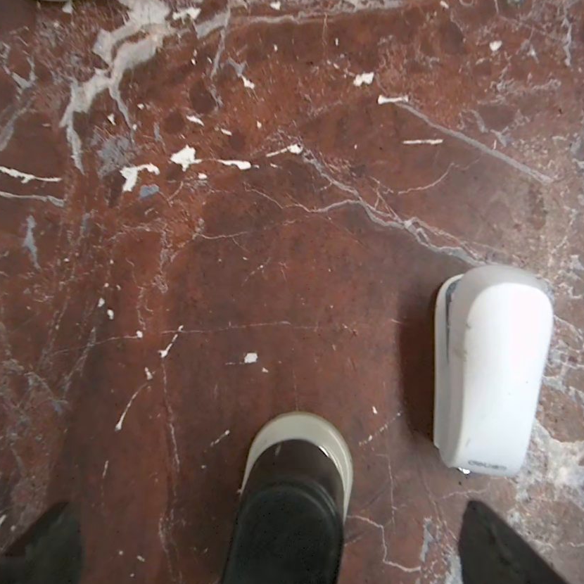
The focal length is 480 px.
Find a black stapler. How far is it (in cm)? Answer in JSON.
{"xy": [285, 554], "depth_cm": 11.1}
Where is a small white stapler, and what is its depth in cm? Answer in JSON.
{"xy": [488, 371], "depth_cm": 13.8}
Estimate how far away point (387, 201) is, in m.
0.188
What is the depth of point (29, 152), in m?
0.209
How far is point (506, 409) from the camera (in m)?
0.137
